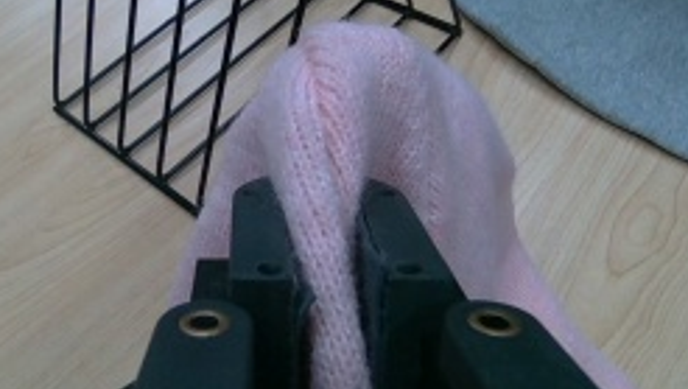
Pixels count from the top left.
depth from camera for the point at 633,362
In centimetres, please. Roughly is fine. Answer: Depth: 26 centimetres.
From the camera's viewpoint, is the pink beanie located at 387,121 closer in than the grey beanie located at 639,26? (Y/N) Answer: Y
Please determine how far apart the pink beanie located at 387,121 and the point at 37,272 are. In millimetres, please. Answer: Approximately 234 millimetres.
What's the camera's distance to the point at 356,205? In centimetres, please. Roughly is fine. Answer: It's roughly 10 centimetres from the lens.
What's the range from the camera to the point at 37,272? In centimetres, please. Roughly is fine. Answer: Roughly 28 centimetres.
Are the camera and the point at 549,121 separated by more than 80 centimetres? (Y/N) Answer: N
